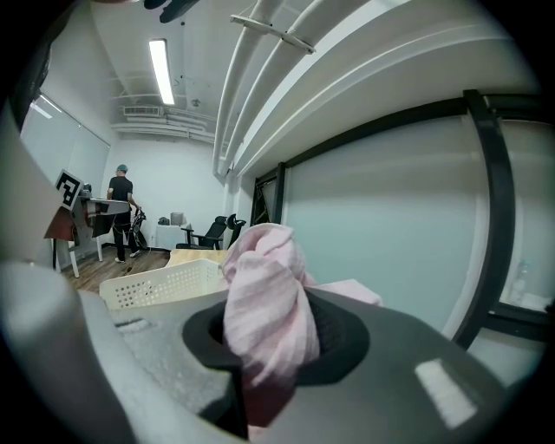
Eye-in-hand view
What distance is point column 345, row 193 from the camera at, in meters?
0.85
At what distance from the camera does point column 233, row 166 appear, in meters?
2.67
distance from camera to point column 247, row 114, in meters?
0.95
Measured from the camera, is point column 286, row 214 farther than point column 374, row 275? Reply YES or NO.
YES.
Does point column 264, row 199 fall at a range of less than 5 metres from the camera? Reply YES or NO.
YES.
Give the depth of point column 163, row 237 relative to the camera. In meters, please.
2.11
